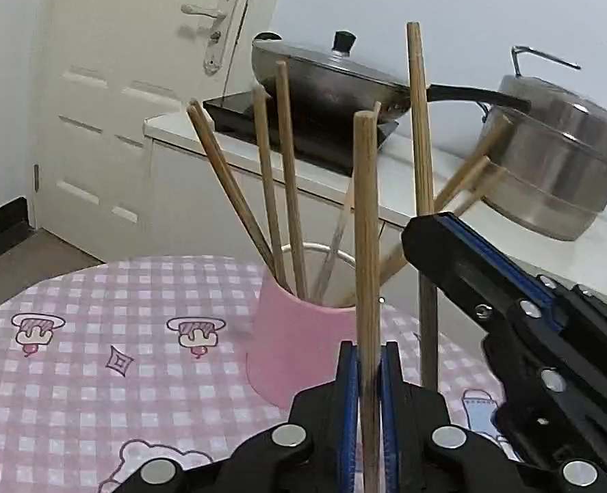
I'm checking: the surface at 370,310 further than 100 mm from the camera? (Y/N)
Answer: Y.
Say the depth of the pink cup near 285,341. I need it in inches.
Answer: Roughly 11.3 in.
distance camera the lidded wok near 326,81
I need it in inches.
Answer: Its depth is about 24.4 in.
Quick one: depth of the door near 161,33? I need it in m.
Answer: I'd say 1.055 m.
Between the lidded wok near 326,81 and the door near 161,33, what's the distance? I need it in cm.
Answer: Somewhere around 71.5 cm.
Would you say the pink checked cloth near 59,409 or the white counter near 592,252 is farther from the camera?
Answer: The white counter is farther.
